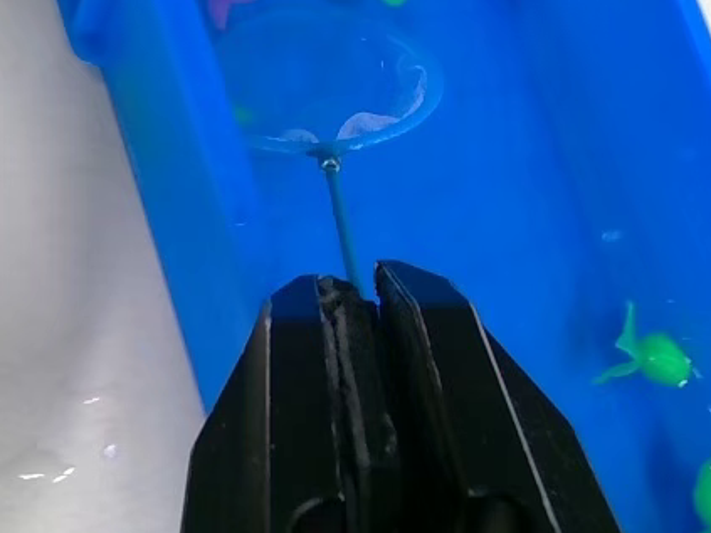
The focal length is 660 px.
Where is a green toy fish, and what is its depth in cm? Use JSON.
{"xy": [654, 353], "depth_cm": 24.3}
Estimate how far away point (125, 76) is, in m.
0.177
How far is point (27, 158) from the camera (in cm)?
17.8
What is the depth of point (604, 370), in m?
0.242
